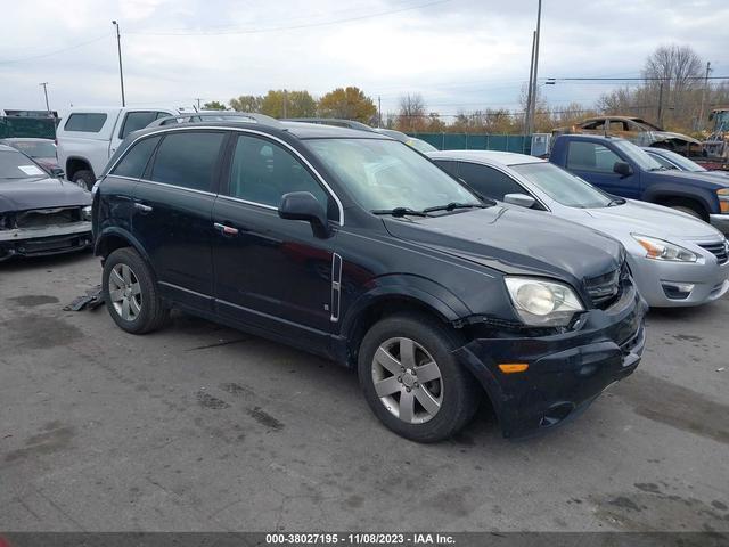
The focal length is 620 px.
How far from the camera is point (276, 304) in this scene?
4.09 m

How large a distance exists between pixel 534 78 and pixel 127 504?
24.4m

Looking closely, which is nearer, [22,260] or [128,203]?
[128,203]

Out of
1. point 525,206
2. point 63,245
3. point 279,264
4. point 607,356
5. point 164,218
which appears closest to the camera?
point 607,356

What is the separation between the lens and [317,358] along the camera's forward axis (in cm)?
480

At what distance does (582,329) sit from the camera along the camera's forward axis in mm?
3195

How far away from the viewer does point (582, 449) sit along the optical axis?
352 cm

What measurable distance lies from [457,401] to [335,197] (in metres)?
1.45

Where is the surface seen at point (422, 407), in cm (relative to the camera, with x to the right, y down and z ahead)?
(33, 76, 351)

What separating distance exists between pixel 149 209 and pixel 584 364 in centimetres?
344

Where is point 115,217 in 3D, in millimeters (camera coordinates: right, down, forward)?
(-2098, -475, 5195)

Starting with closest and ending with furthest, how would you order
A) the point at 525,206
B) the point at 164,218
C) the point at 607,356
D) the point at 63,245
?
1. the point at 607,356
2. the point at 164,218
3. the point at 525,206
4. the point at 63,245

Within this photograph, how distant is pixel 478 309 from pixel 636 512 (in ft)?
3.97

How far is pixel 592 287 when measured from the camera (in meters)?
3.44

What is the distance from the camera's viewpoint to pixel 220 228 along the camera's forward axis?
433cm

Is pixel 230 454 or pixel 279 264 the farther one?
pixel 279 264

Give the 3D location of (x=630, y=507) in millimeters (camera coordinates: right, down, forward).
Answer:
(1284, 1130, 2975)

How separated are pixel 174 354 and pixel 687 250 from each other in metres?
4.71

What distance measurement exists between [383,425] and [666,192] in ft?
22.7

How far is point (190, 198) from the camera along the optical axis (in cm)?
459

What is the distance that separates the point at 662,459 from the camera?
3.43m

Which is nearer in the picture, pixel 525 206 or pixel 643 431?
pixel 643 431

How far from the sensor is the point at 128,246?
5254 mm
